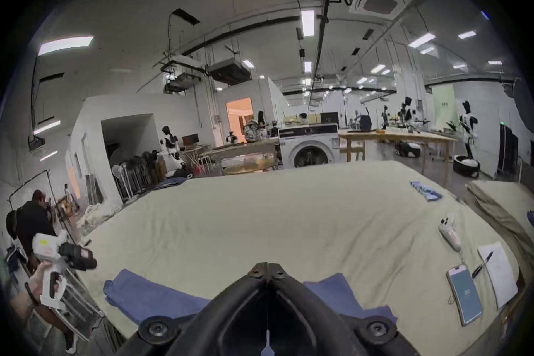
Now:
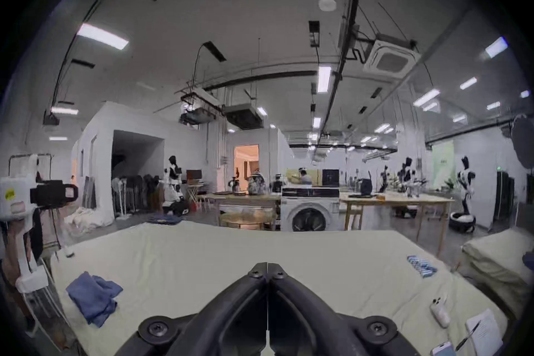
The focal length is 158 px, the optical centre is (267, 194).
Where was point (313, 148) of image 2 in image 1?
[308, 93]
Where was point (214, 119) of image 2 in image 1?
[200, 81]
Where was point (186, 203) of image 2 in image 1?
[189, 168]
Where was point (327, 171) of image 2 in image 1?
[325, 115]
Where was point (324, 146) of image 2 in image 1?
[319, 90]
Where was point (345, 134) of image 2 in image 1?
[340, 76]
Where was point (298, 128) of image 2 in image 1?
[289, 75]
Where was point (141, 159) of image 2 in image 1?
[134, 140]
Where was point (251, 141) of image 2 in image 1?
[242, 95]
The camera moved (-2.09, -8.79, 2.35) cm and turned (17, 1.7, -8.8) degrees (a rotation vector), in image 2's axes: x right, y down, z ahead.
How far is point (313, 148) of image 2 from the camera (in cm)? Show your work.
Match in image 1: (308, 93)
Lens distortion: too large to triangulate
Depth: about 829.6 cm
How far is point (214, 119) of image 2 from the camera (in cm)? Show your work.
Match in image 1: (200, 81)
Lens distortion: too large to triangulate
Depth: about 595.3 cm
